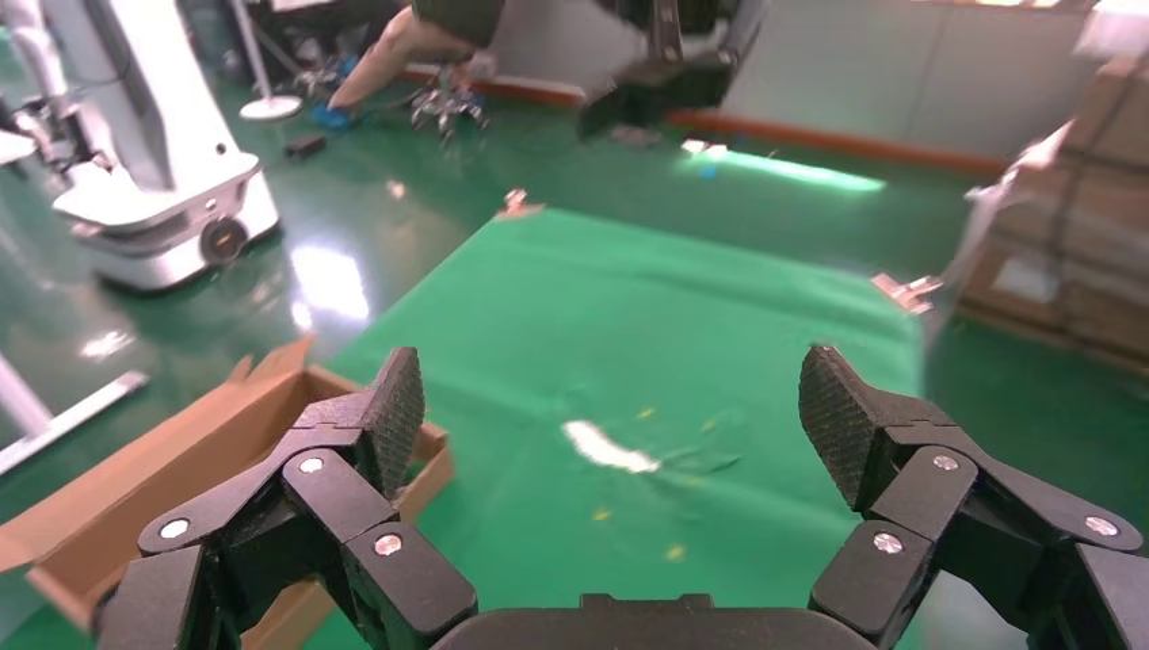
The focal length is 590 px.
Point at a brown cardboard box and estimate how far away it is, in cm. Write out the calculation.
Location: (1122, 148)
Edges: (1106, 65), (1106, 160)
Size in the image = 160 - 65 = 95 px
Actual size ≈ 21.7 cm
Depth = focal length · actual size / size in the image = 590 · 21.7 / 95 = 134.8 cm
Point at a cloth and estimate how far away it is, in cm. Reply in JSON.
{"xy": [636, 331], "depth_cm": 65.4}
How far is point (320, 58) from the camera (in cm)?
372.3
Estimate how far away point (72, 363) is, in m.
1.729
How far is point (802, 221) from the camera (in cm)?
231.3
